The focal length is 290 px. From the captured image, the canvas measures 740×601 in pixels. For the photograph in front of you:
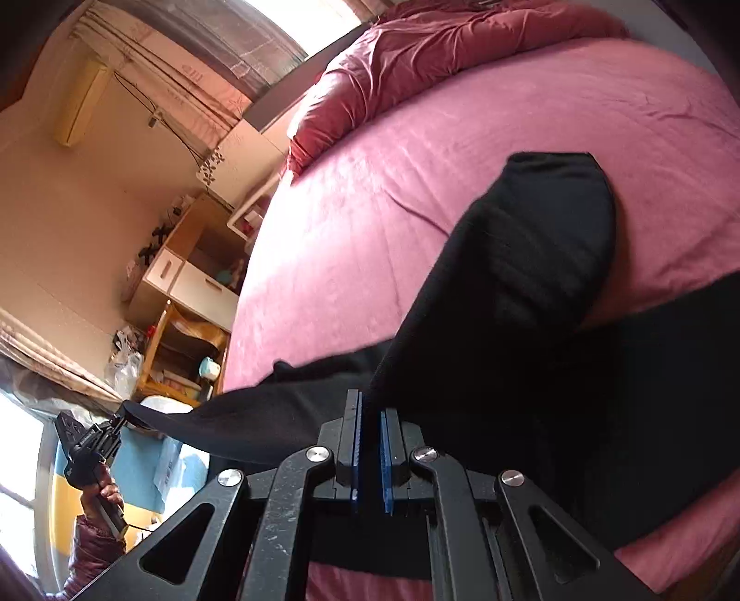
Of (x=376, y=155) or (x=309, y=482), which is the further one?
(x=376, y=155)

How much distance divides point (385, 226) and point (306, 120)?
735mm

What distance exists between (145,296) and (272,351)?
53.09 inches

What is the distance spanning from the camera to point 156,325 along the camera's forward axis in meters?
1.13

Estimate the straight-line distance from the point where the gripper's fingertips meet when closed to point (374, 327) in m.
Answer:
0.20

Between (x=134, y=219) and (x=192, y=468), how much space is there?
197.7 cm

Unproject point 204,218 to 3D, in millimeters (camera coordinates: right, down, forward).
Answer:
(-1254, -813, 1845)

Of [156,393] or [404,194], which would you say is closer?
[404,194]

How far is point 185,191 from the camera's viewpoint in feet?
5.47

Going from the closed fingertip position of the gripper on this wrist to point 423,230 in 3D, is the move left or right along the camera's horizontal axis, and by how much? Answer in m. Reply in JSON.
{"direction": "right", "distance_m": 0.075}

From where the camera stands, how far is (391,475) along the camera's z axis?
0.07m

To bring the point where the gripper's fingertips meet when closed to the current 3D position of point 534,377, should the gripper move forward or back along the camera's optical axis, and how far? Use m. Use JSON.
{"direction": "forward", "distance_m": 0.046}

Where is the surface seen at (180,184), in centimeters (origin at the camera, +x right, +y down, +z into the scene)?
(-139.7, -104.3, 160.9)

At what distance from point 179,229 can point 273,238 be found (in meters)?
1.31

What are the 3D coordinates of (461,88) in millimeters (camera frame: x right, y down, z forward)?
(265, -655, 555)

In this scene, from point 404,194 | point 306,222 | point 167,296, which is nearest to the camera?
point 404,194

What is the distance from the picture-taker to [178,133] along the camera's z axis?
4.282 feet

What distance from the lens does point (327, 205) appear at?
600 millimetres

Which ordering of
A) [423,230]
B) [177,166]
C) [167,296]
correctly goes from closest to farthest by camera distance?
[423,230], [167,296], [177,166]

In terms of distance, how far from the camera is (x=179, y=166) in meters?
1.50

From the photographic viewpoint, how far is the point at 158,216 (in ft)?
5.79

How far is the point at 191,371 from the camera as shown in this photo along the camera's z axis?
145.9cm

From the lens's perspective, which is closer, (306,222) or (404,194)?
(404,194)

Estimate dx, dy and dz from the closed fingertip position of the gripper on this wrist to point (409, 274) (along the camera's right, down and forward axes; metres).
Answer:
(0.051, -0.094, 0.205)

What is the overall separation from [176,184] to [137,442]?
5.842 ft

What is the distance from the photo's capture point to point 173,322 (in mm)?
1219

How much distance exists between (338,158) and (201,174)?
4.424 feet
